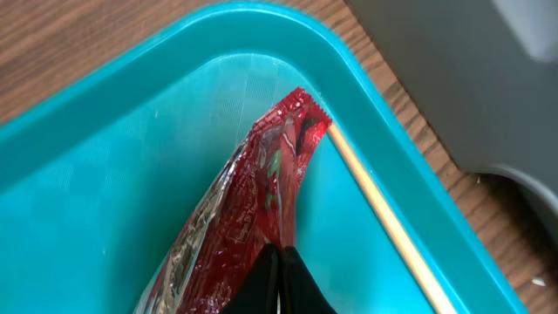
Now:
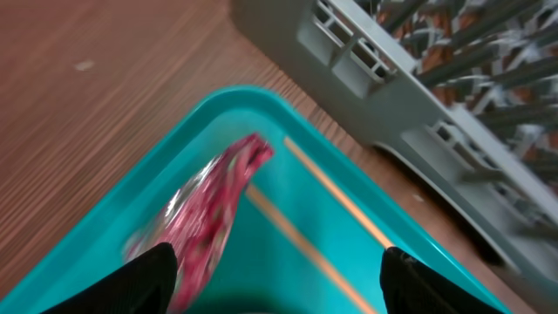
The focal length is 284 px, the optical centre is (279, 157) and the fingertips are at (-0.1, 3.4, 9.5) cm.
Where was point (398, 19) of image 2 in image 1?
out of view
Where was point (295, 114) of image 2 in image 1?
[360, 79]
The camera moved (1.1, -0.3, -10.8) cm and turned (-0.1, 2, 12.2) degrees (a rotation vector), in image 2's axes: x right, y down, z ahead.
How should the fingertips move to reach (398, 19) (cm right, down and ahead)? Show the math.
Match in image 1: out of view, so can't triangulate
Depth ≈ 24.0 cm
Right of the camera = (x - centre x) × depth / focal length = (398 - 279) × 24.0 / 284 = 10.1 cm
Down from the camera = (y - centre y) × depth / focal length = (19 - 157) × 24.0 / 284 = -11.7 cm
From the fingertips = (right, down, depth) - fingertips = (10.1, -11.7, 24.0) - (-0.1, 3.4, 9.5) = (10.2, -15.1, 14.5) cm
Between the fingers? no
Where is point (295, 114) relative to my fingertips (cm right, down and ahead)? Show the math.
Match in image 1: (360, 79)
Lens distortion: small
With the camera's turn undone = (360, 79) rotated by (0.1, -2, -12.2) degrees = (331, 65)
Shift in y = 65 - 114 = -49 px
Pixels from centre = 65 - 157 = -92 px
Depth = (focal length × move down - pixels from centre × move ahead) / shift = (284 × (-0.3) - (-92) × (-10.8)) / (-49) = (-85.2 - 993.6) / (-49) = -1078.8 / (-49) = 22.0 cm
Right of the camera = (x - centre x) × depth / focal length = (295 - 279) × 22.0 / 284 = 1.2 cm
Down from the camera = (y - centre y) × depth / focal length = (114 - 157) × 22.0 / 284 = -3.3 cm
From the fingertips = (right, down, depth) - fingertips = (1.2, -3.3, 22.0) - (-0.1, 3.4, 9.5) = (1.3, -6.7, 12.5) cm
Between the fingers? no
